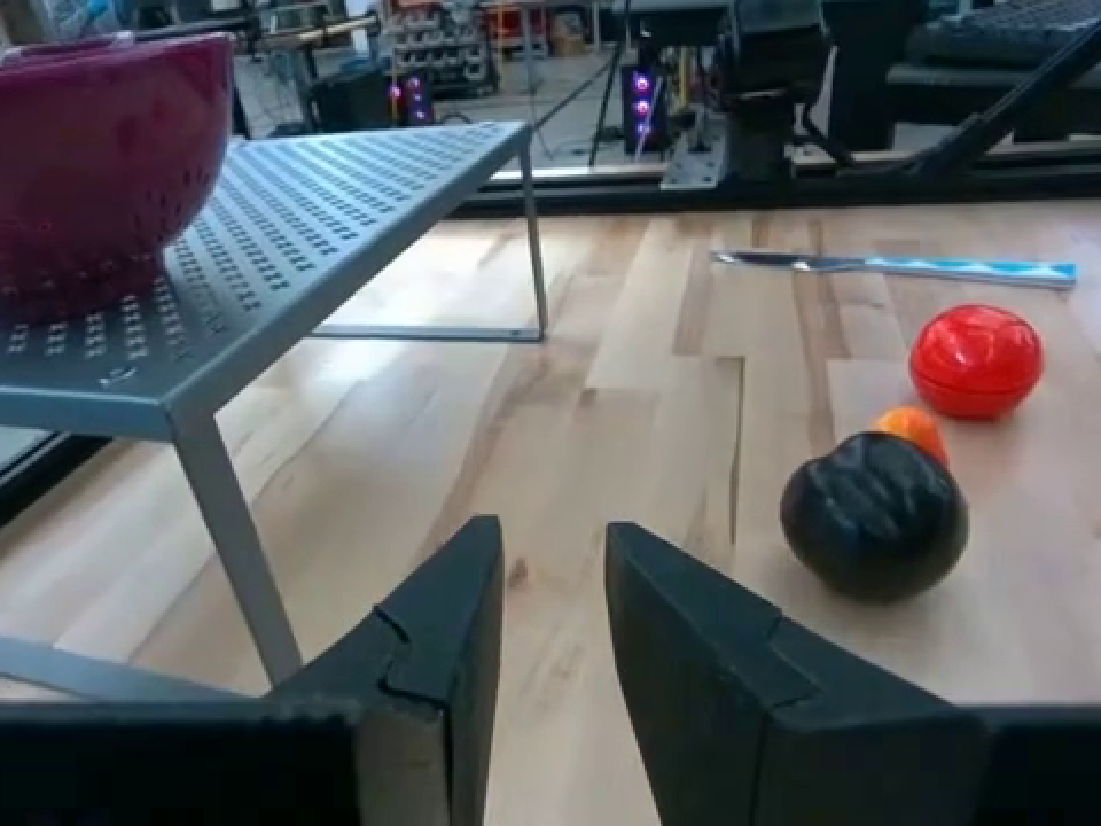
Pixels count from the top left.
The estimated width of the dark ball @ (875, 508) is 5.5 cm.
Of the red ball @ (975, 363) and the dark ball @ (875, 508), the more remote from the camera is the red ball.
